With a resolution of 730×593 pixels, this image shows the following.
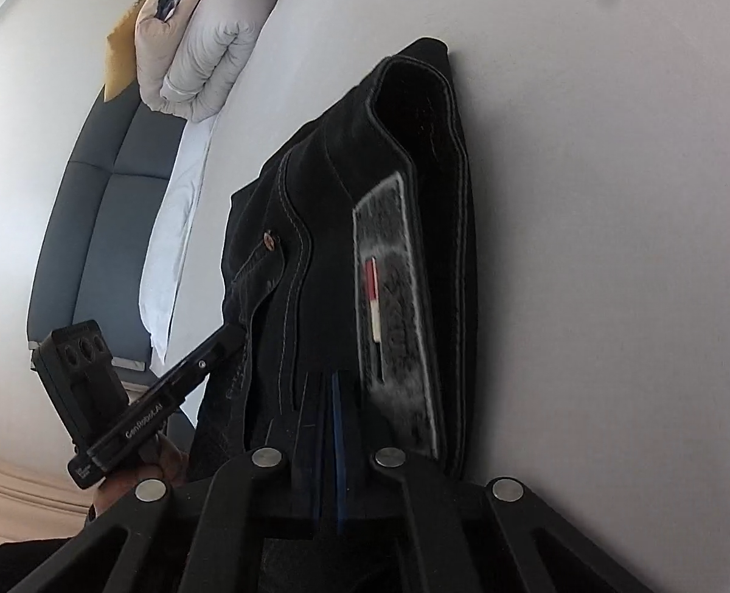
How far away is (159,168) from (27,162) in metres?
0.825

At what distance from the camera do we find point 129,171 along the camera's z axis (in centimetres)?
156.3

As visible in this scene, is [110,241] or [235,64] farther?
[110,241]

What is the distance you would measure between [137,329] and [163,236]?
465 millimetres

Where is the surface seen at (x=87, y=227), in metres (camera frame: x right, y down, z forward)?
(-1.340, -0.333, 1.450)

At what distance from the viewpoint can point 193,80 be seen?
1.109m

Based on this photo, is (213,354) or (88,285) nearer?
(213,354)

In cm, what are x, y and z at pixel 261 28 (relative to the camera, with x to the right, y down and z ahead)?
(-30.4, -81.9, 91.0)

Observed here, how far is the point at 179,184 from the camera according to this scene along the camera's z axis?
1.406 m

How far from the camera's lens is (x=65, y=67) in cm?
137.1

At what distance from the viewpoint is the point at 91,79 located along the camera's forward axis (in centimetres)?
147.5

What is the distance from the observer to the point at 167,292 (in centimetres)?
124.1

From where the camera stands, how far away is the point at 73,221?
1.415 meters

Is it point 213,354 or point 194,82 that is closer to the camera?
point 213,354

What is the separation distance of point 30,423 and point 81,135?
151.3 cm

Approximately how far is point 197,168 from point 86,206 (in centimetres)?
69.8

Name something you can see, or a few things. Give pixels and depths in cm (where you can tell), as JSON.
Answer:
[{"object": "grey label", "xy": [394, 283]}, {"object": "dark sofa", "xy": [98, 234], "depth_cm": 147.1}]

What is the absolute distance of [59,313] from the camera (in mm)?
1327
